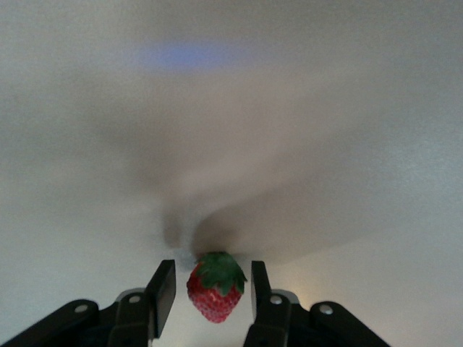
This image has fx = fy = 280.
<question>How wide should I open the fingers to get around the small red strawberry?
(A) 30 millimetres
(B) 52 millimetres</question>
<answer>(A)</answer>
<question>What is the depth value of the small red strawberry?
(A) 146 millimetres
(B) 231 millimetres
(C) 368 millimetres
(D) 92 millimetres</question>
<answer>(A)</answer>
